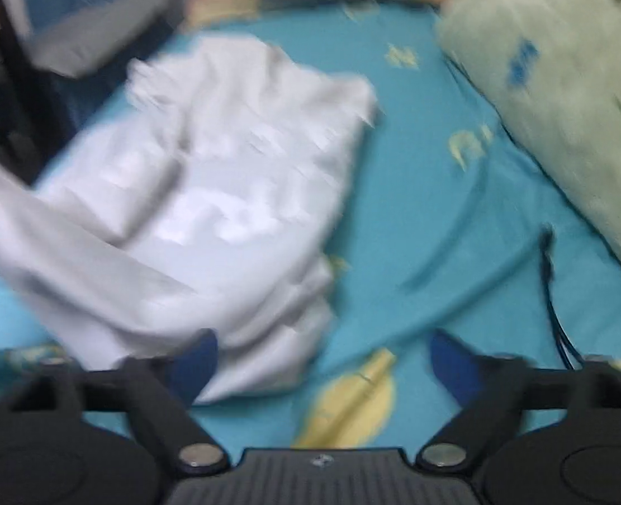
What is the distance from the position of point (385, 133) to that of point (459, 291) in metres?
0.187

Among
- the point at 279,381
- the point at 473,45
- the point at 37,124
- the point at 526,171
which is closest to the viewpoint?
the point at 279,381

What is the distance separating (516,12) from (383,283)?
31.6cm

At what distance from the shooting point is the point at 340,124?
351 millimetres

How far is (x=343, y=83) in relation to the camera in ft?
1.231

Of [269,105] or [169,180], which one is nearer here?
[169,180]

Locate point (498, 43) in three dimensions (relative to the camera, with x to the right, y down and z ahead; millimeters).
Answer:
(193, -214, 359)

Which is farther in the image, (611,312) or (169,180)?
(169,180)

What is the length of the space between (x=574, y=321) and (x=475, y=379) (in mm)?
208

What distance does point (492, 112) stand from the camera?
38.7cm

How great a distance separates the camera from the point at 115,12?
0.848 m

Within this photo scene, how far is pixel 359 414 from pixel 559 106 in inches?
11.72

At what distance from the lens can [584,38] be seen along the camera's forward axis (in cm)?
26.9

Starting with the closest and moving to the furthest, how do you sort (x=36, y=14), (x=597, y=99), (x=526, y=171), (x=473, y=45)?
1. (x=597, y=99)
2. (x=526, y=171)
3. (x=473, y=45)
4. (x=36, y=14)

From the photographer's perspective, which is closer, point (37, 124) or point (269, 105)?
point (269, 105)

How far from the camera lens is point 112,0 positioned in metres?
0.959

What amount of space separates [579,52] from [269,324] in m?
0.335

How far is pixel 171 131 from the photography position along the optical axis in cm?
34.8

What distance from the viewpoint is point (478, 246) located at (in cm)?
28.5

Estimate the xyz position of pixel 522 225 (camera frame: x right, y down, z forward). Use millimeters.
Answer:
(172, -21, 306)

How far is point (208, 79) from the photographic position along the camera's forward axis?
0.410 m

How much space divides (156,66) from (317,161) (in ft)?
0.991

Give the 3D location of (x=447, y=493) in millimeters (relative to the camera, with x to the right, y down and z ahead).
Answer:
(19, 34, 49)
